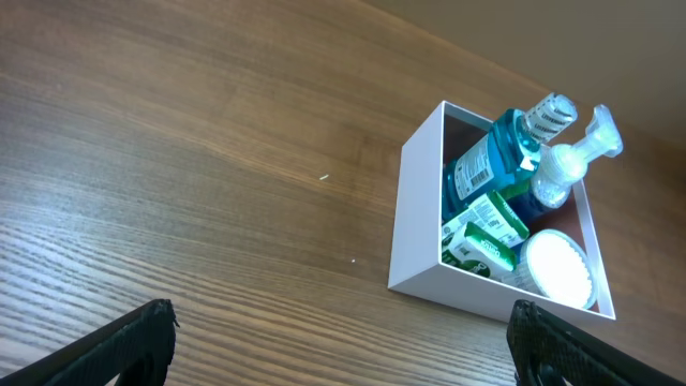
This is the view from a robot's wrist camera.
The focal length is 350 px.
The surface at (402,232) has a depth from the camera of 0.365 meters.
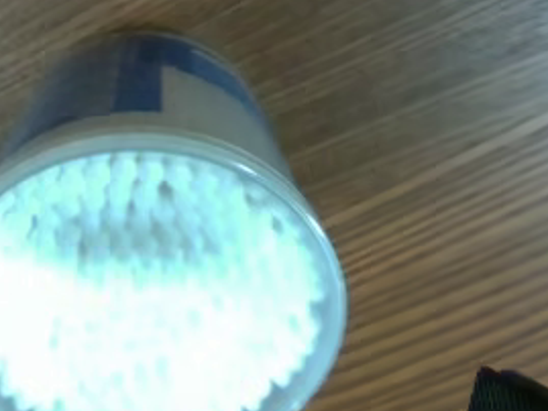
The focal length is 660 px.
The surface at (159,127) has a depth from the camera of 0.116 meters.
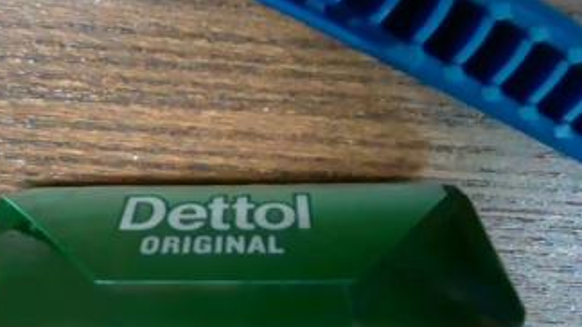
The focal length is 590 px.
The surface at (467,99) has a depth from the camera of 0.063 meters.
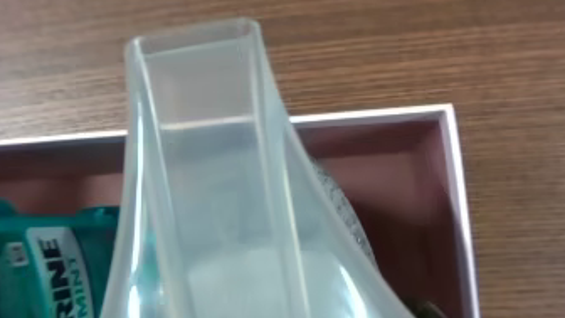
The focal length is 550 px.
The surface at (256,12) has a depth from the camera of 0.247 meters.
